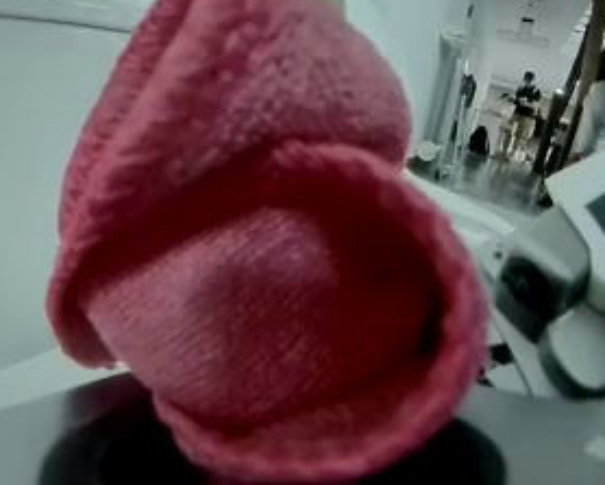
depth excess of the spot at pixel (11,116) over the spot at pixel (18,5): 3.4 centimetres
more distant: the spot at pixel (25,290) or the spot at pixel (431,133): The spot at pixel (431,133)
depth of the spot at pixel (55,96): 19.1 centimetres
the spot at pixel (75,368) depth value: 23.4 centimetres
the spot at pixel (38,283) distance from lens: 23.7 centimetres
